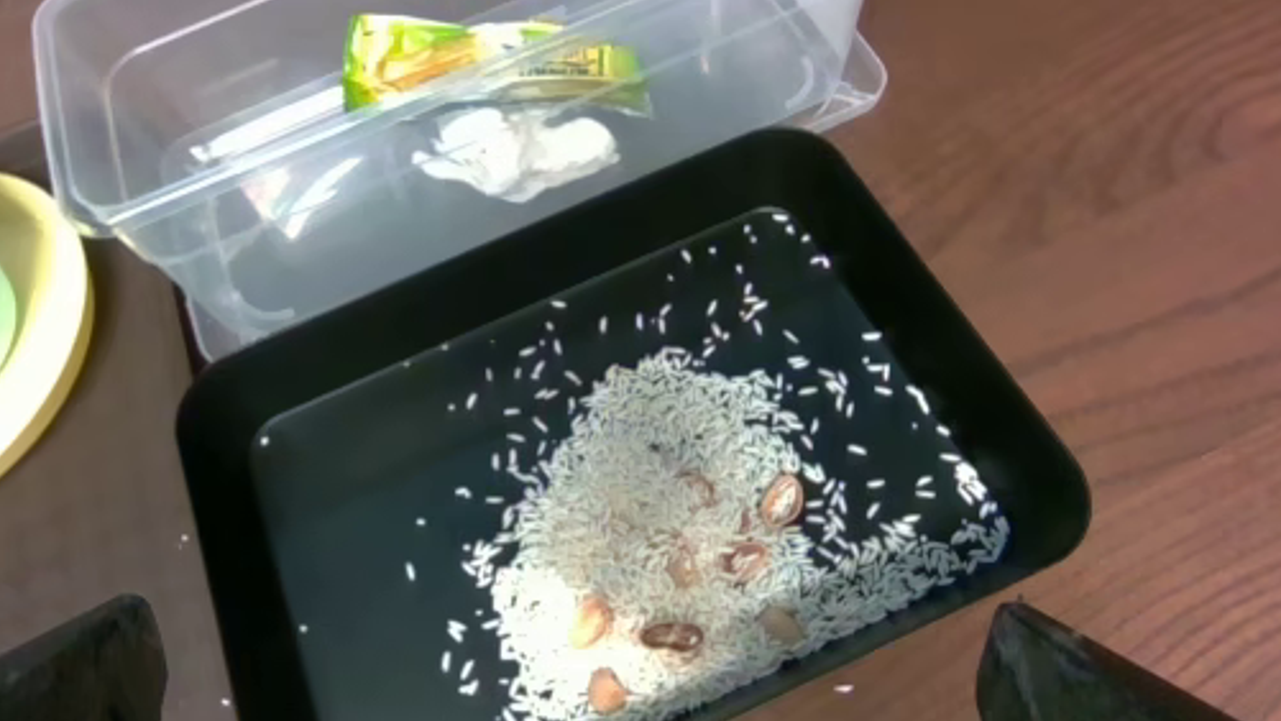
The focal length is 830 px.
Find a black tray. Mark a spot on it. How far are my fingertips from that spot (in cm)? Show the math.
Where the fingertips would meet: at (558, 674), depth ≈ 9.5 cm
Black tray: at (320, 423), depth ≈ 33.3 cm
Forward = object depth - fingertip depth = 33.3 - 9.5 = 23.8 cm
Right of the fingertips ≈ -9.6 cm
Down from the fingertips ≈ -1.3 cm
Distance = √(forward² + right² + down²) = √(23.8² + (-9.6)² + (-1.3)²) = 25.7 cm
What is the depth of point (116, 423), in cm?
34.5
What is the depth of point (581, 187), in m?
0.351
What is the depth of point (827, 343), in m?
0.318
